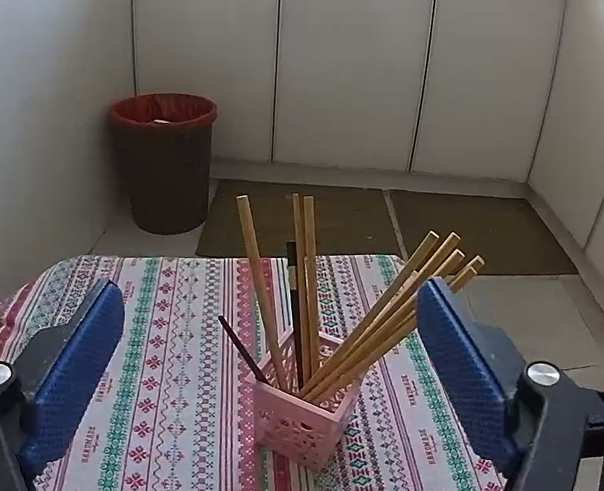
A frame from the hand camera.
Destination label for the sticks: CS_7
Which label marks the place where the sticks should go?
The sticks should go to the place labelled CS_7.
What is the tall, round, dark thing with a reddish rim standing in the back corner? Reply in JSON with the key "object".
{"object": "trash bin"}
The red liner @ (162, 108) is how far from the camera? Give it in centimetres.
About 111.7 cm.
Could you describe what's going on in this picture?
A gripper with two blue textured pads reaches over a table covered with a colourful patterned cloth, where a small openwork container holds several long sticks. Behind the table are pale panelled walls, a bin in the corner and dark mats on a tiled floor.
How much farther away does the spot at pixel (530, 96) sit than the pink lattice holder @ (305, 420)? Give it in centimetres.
About 80.4 cm.
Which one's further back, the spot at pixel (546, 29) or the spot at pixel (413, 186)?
The spot at pixel (413, 186).
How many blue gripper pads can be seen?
Two pads
